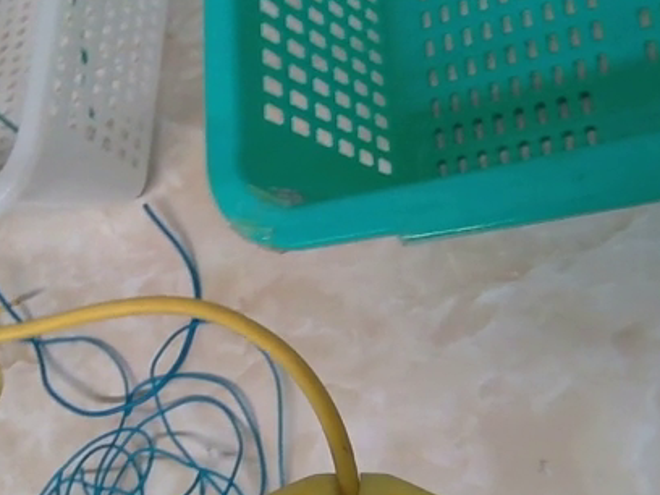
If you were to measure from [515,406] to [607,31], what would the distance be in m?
0.16

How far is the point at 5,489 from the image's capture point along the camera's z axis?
36.1cm

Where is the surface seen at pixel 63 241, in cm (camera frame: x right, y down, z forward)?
(-15.8, -0.3, 38.1)

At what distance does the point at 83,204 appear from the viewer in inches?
12.72

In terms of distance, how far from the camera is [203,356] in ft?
1.05

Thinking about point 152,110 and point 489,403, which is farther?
point 152,110

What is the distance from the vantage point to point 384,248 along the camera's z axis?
11.31 inches

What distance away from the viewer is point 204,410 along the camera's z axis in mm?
312

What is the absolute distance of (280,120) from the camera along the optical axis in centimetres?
22.2

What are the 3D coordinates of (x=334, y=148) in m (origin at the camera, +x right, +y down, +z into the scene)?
(0.002, -0.038, 0.245)

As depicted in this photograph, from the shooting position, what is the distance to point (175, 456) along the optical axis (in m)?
0.31

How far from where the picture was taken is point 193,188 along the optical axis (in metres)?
0.34

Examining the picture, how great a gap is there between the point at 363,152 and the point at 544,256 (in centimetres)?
8.5

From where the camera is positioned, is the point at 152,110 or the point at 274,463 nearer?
the point at 274,463

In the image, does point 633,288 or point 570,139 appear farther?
point 570,139

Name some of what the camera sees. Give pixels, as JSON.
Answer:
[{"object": "yellow cable", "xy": [154, 306]}]

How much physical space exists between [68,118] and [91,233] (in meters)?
0.11

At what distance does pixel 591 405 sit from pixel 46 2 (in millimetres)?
266
